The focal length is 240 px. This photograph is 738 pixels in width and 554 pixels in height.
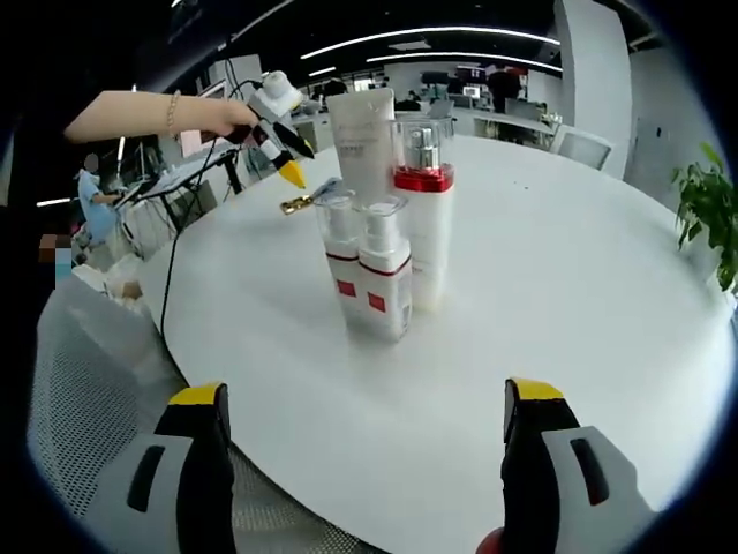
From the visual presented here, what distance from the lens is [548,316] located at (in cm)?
19.2

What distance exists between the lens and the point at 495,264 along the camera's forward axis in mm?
258

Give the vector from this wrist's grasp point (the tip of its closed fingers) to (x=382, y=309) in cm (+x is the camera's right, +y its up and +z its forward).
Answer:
(0.1, 3.3, 4.6)

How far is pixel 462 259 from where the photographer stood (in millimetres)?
273

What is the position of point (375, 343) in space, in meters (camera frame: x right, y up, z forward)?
(0.009, -0.056, 0.207)

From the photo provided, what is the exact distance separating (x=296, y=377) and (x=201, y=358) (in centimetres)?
12.2

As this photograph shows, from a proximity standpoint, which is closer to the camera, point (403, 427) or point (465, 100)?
point (403, 427)

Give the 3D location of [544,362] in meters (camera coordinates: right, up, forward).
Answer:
(0.155, -0.073, 0.160)

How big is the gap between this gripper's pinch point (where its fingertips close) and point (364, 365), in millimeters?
68

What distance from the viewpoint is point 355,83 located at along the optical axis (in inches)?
164.29

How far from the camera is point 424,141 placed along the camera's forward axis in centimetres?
13.2

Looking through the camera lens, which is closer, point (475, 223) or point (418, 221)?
point (418, 221)

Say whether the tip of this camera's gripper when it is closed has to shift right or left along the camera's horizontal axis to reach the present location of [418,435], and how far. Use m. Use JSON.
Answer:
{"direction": "right", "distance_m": 0.026}

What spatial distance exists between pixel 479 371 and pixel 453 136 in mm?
983

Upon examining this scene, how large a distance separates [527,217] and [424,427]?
354 mm

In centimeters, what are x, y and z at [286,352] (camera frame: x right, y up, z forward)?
(-7.3, -6.9, 21.0)

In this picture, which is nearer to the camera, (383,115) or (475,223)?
(383,115)

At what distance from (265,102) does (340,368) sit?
1.237 ft

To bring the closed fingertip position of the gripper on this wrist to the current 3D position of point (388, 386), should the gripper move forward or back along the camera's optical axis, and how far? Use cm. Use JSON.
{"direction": "forward", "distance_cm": 4.8}

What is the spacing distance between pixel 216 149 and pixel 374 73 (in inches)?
206.87

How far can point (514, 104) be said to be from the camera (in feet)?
7.502

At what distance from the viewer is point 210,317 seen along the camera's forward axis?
0.255 m

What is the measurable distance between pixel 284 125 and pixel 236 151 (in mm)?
353

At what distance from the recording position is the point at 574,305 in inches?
7.63

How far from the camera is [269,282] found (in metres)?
0.291

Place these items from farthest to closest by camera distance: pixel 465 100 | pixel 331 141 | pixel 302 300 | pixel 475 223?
pixel 465 100 > pixel 331 141 > pixel 475 223 > pixel 302 300

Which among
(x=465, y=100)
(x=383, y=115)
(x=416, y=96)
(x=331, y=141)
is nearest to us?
(x=383, y=115)
